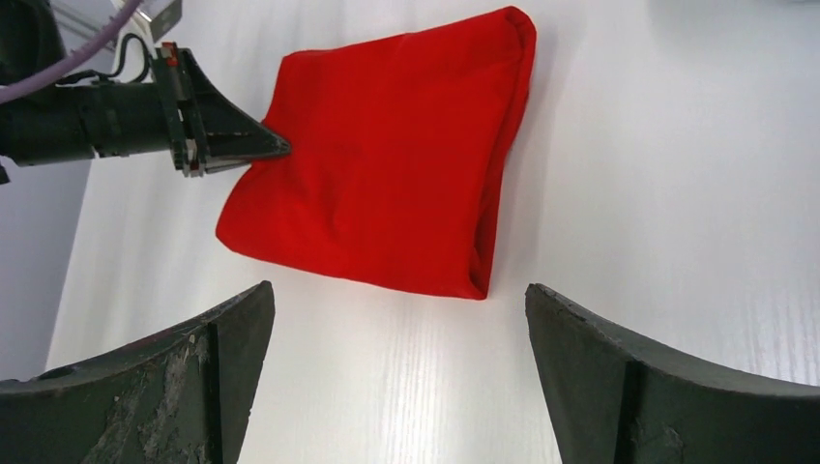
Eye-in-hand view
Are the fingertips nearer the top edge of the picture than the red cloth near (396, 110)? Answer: No.
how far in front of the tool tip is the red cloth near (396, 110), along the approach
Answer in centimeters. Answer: Roughly 21.4 centimeters.
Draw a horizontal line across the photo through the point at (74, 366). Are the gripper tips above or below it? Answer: Above.
